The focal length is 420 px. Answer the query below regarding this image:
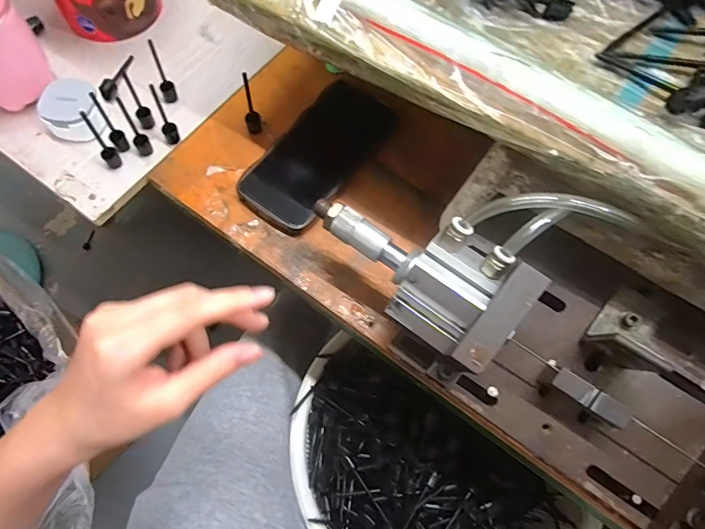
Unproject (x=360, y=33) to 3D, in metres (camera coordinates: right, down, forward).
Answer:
(0.003, -0.149, 0.293)

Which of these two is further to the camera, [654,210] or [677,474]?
[677,474]

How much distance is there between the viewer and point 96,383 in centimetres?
19.6

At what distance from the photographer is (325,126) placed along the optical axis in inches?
16.35

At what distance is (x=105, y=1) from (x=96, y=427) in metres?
0.429

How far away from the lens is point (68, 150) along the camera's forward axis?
1.343 ft

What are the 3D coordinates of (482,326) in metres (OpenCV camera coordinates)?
(0.076, 0.038, 0.254)

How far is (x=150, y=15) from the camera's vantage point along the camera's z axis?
475 mm

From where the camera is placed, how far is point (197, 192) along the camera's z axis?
15.40 inches

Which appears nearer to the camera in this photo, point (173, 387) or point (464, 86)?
point (173, 387)

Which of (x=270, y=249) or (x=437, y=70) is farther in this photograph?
(x=270, y=249)

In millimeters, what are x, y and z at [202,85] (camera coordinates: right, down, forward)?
(-159, -184, 448)

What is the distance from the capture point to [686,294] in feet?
1.069

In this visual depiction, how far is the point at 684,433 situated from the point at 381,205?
0.284 meters

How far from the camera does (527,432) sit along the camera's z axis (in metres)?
0.304

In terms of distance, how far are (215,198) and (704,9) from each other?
0.384m

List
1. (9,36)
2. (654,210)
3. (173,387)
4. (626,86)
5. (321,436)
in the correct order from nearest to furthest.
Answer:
(173,387)
(654,210)
(626,86)
(9,36)
(321,436)

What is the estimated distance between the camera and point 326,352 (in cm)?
51.7

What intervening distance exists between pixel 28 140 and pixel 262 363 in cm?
33.9

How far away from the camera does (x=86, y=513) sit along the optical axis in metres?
0.513

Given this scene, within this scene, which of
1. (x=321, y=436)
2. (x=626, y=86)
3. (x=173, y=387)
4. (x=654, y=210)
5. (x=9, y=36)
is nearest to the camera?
(x=173, y=387)

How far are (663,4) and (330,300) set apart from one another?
0.298 metres

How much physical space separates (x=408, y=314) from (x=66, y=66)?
44.3 cm
